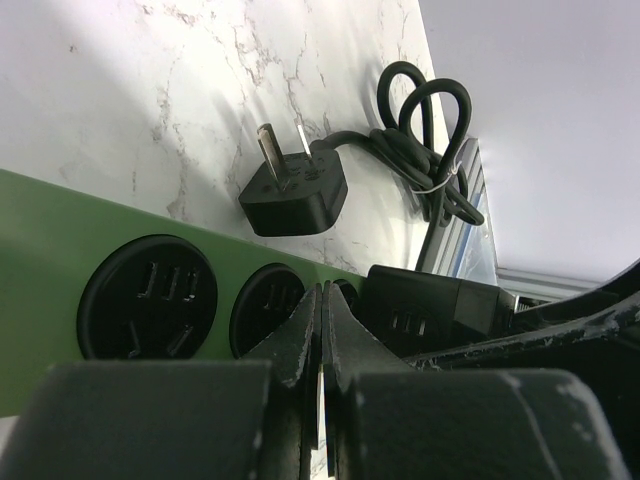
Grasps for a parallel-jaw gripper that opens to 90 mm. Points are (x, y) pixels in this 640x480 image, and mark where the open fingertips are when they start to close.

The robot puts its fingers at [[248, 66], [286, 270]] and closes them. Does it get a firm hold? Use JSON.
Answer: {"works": true}

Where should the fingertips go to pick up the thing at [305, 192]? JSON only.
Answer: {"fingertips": [[239, 262], [307, 106]]}

